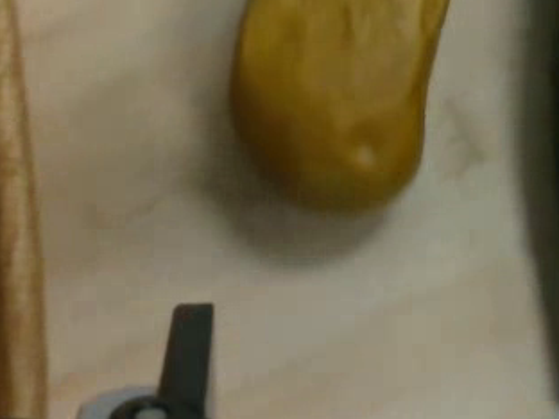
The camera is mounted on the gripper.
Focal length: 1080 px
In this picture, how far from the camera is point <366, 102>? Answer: 0.288 m.
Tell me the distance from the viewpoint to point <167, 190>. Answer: 0.328 m.
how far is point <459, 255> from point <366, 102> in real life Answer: 0.068 m.
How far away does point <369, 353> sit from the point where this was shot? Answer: 0.329 m.
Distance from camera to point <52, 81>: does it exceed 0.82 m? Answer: No.
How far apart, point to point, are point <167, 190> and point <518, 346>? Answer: 0.116 m.
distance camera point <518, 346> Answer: 0.331 m.
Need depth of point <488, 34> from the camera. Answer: 0.335 m.
